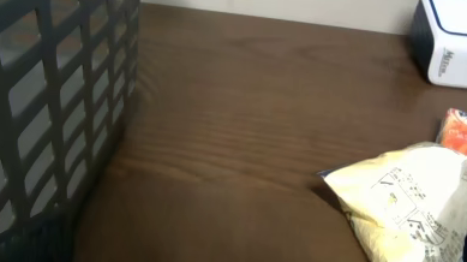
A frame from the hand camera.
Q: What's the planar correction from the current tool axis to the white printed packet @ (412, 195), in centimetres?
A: To line the gripper up with the white printed packet @ (412, 195) in its own frame, it should move 9.4 cm right and 10.3 cm down.
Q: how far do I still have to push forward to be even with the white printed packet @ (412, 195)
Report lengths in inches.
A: Projected onto the approach axis, the distance from the fingertips to the white printed packet @ (412, 195) comes to 5.4 in.
